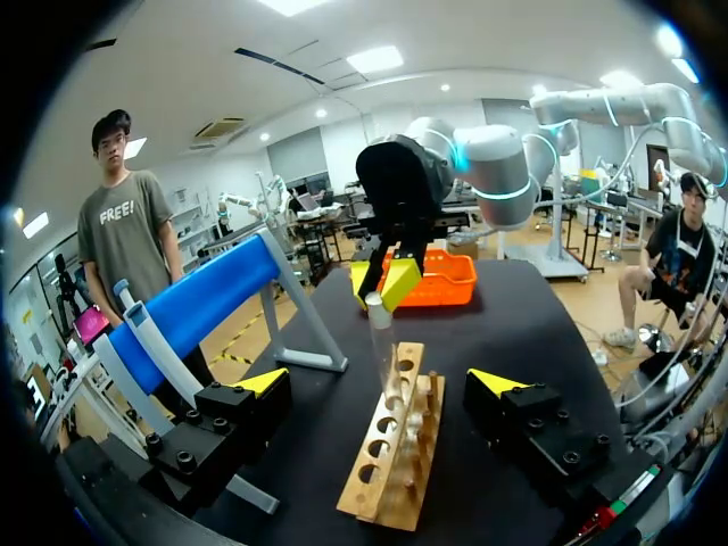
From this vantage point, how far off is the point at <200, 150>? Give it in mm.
Estimated at 3176 mm.
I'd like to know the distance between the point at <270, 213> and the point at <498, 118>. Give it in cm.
About 483.6 cm apart.
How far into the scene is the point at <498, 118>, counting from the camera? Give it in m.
3.738 m, roughly.
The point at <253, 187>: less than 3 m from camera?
No.
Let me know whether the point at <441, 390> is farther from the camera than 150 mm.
Yes.
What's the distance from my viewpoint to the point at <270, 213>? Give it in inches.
It's 105.8 in away.
